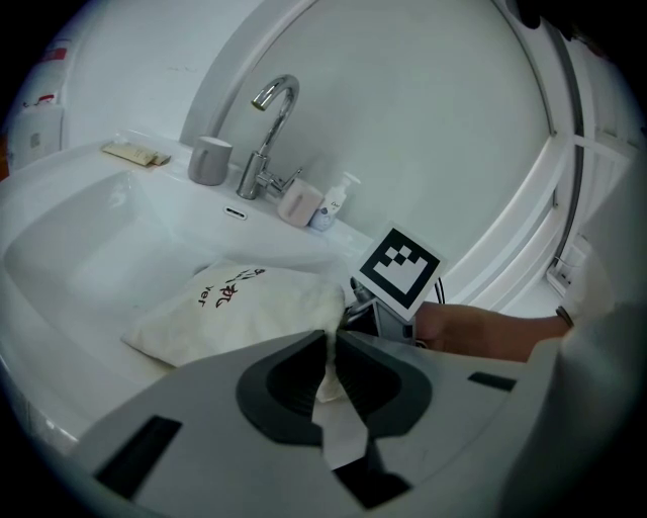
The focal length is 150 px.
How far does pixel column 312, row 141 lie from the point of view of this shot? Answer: 44.5 cm.
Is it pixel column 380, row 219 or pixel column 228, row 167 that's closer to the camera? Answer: Pixel column 228, row 167.
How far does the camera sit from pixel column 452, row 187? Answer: 58.3 cm.
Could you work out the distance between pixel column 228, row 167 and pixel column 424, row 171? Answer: 71.1 cm.
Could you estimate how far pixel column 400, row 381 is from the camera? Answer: 4.6 cm.
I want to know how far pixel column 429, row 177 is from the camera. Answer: 55.1 cm.
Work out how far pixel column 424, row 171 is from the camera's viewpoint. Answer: 53.5 cm.
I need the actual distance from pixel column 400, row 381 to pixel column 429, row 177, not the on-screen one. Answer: 76.5 cm.
